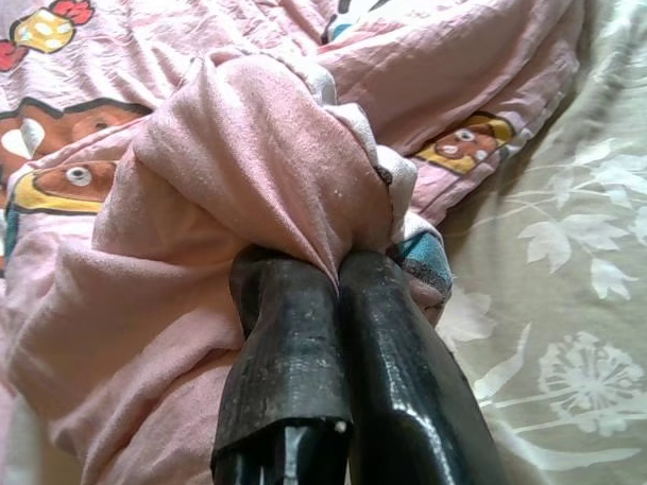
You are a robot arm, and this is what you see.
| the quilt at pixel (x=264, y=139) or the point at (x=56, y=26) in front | The quilt at pixel (x=264, y=139). |
